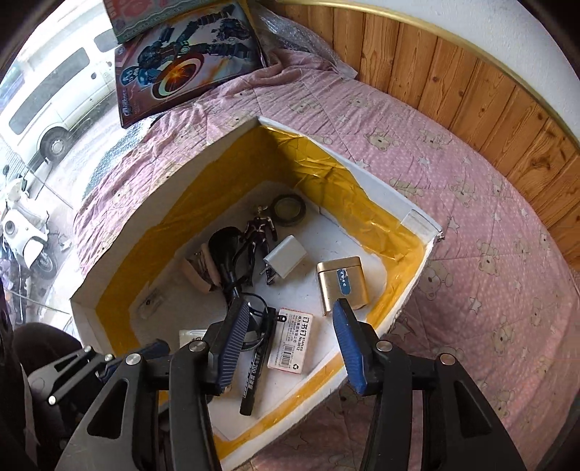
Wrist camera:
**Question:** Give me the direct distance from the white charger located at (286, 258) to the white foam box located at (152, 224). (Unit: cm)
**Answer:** ~15.6cm

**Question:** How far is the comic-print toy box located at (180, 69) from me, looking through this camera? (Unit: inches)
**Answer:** ~15.6in

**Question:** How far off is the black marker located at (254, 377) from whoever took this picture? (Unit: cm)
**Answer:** ~21.0cm

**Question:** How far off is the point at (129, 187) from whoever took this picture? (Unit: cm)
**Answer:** ~35.7cm

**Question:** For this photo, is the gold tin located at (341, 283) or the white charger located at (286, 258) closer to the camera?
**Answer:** the gold tin

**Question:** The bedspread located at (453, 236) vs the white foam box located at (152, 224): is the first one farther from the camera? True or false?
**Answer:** true

